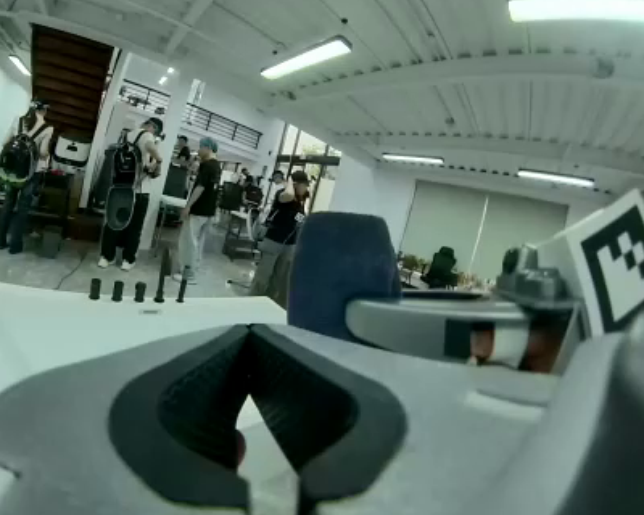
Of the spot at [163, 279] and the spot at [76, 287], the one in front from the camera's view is the spot at [163, 279].
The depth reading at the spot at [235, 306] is 127 cm.
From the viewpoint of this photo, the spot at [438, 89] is 246 cm away.
